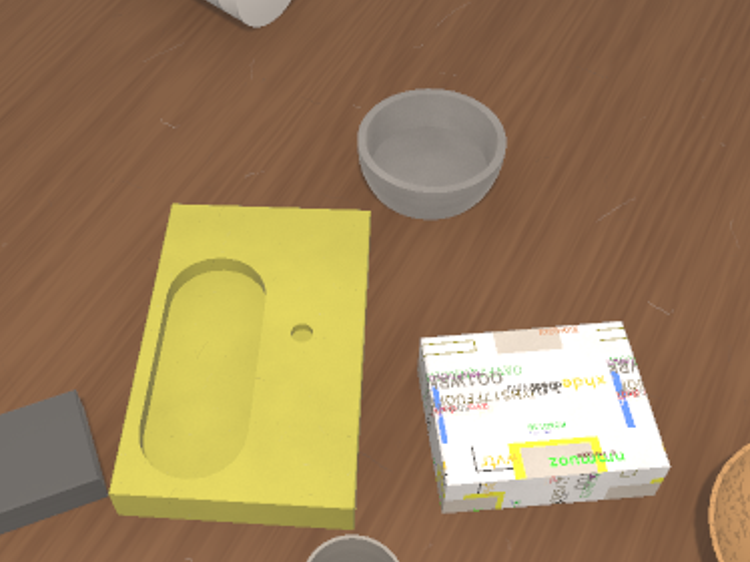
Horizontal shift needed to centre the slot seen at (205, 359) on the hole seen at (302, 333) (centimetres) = 3.8
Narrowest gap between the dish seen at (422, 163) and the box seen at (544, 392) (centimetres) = 7.2
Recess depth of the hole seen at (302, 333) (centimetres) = 0.4
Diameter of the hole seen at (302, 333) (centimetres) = 0.9
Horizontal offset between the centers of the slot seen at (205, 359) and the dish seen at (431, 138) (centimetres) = 14.4
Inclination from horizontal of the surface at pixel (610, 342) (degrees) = 0
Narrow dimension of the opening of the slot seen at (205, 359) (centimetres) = 4.0
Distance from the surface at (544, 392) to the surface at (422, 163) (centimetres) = 13.7
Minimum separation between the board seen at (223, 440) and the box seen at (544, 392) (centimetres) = 2.1
